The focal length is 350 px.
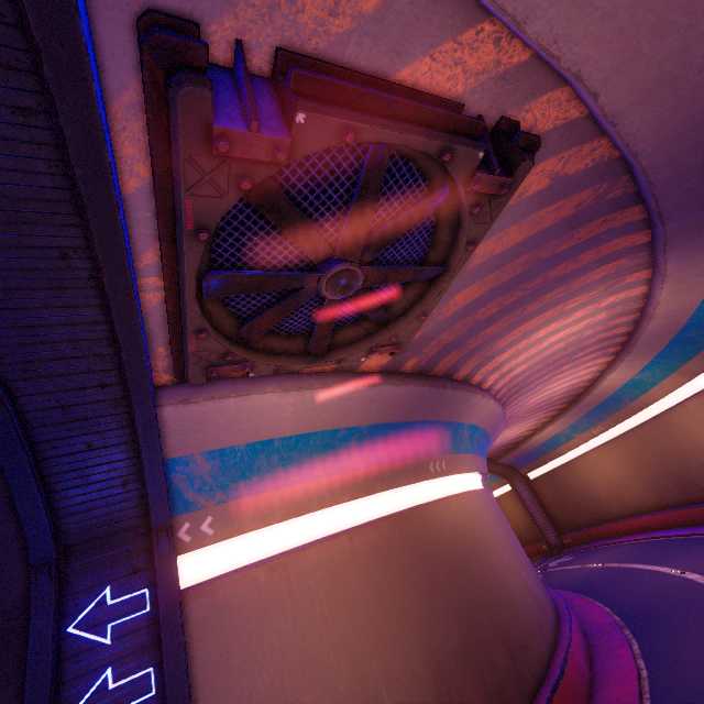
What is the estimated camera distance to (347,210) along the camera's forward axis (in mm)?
5938

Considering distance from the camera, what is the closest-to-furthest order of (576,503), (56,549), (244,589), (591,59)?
(591,59)
(56,549)
(244,589)
(576,503)

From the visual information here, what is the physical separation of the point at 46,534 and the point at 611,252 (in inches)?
659

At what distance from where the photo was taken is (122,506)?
7941 mm

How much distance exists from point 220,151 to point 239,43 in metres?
1.32

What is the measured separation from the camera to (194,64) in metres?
3.50

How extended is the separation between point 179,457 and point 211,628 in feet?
13.1

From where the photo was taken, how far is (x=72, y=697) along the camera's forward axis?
6469mm

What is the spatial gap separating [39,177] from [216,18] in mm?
2702

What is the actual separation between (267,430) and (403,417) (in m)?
5.36

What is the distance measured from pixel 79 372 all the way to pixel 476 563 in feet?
47.0

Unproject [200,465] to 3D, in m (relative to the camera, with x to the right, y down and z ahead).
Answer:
(-3.84, 2.89, 8.93)

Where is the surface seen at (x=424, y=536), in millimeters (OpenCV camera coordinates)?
(2563, 6555, 12523)

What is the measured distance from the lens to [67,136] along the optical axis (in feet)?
11.9

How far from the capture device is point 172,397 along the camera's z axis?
790 cm

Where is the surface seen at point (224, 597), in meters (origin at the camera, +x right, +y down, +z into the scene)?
(-3.09, 5.97, 8.55)

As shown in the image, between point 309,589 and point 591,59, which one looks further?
point 309,589

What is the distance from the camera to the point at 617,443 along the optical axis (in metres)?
31.8

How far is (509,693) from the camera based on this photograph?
10.7m

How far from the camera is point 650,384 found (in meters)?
24.6

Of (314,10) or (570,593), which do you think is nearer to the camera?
(314,10)

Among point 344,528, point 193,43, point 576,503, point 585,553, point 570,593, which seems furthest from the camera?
point 576,503

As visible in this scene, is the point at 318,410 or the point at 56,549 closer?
the point at 56,549
